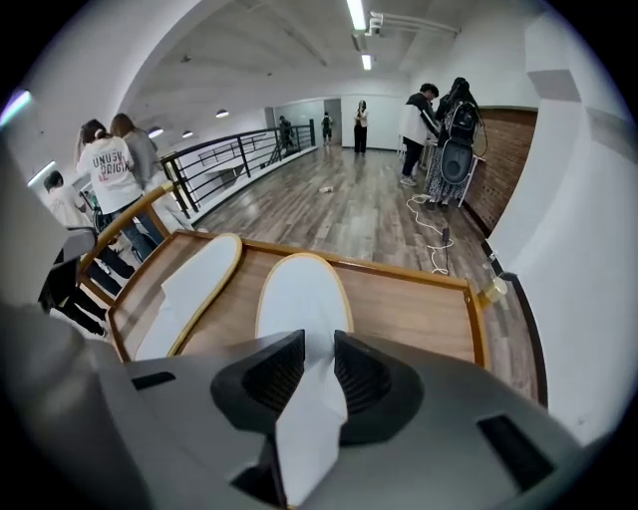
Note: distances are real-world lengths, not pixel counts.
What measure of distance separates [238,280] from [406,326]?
0.231m

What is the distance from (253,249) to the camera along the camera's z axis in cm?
24.5

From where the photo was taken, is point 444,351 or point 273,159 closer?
point 444,351

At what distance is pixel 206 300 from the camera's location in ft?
0.601

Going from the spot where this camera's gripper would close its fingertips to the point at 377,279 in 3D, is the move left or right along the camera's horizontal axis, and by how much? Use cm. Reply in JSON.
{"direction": "right", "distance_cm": 8.3}

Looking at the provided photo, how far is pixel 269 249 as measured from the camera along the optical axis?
23.4 centimetres

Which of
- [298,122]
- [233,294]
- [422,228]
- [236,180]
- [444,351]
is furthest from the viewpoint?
[298,122]

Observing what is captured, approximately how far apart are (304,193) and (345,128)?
4.886 metres

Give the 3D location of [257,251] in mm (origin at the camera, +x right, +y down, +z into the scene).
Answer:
(-102, -13, 243)

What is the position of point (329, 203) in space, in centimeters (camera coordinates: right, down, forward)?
(13.6, -67.8, 176.7)

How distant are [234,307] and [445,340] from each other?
0.853 ft

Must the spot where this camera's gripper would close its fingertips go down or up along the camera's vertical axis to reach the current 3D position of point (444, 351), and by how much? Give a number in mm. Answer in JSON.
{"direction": "down", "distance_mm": 46}

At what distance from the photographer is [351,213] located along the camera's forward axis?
1564 mm

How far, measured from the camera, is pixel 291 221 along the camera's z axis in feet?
5.082

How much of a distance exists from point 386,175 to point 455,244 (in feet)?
6.343

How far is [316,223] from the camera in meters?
1.480

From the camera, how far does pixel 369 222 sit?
4.680 feet

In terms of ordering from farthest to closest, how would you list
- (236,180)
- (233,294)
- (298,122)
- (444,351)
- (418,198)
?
(298,122), (236,180), (418,198), (233,294), (444,351)

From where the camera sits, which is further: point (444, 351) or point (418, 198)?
point (418, 198)

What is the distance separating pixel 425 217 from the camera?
144.1cm

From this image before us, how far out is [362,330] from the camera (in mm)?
151

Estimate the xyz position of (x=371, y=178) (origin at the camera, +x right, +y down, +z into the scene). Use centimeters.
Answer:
(91.5, -139.2, 234.2)

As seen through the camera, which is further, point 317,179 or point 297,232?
point 317,179

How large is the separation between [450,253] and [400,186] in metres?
1.486

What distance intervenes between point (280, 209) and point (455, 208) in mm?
2310

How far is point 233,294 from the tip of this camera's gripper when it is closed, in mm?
144

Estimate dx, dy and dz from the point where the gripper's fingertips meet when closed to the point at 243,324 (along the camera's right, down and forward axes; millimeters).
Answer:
(-84, 26, 59)
